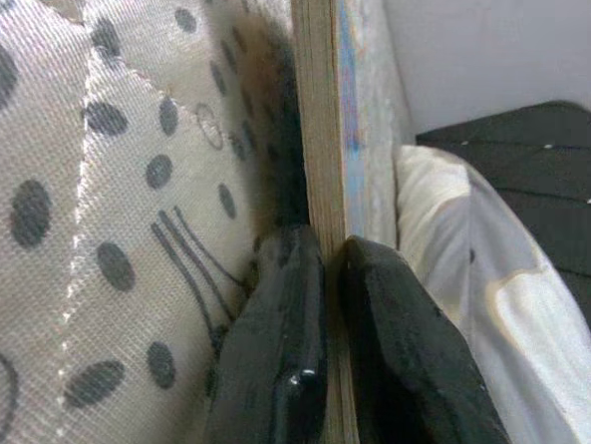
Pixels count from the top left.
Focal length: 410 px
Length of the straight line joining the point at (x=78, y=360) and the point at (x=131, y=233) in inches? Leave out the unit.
0.9
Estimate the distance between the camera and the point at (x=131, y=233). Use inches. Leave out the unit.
2.9
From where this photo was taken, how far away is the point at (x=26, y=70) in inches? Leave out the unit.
2.5
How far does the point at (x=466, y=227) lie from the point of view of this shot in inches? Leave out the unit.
16.8
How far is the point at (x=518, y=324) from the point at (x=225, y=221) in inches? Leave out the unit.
12.5
